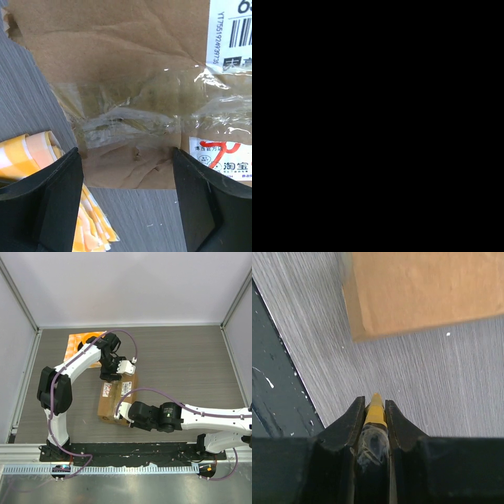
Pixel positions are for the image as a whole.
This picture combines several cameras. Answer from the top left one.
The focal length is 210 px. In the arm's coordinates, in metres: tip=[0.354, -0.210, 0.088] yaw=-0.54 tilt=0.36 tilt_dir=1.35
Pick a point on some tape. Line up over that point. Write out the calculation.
Tape: pixel (138, 112)
Where the gripper would land: (129, 152)
Error right in the picture ≈ 0.007 m
Error up in the picture ≈ 0.037 m
Picture right, in the arm's axes = (cos(yaw), sin(yaw)) = (cos(-0.54), sin(-0.54)) = (0.858, -0.514)
Picture up, in the arm's axes = (-sin(yaw), cos(yaw)) = (0.514, 0.858)
Move = error right · picture right + error up · picture up = 0.007 · (0.858, -0.514) + 0.037 · (0.514, 0.858) = (0.025, 0.028) m
New position = tip + move = (0.354, -0.210) + (0.025, 0.028) = (0.379, -0.182) m
Length of the move = √(0.025² + 0.028²) = 0.038 m
Lined up before the move (within 0.02 m)? 0.038 ≥ 0.02, so no
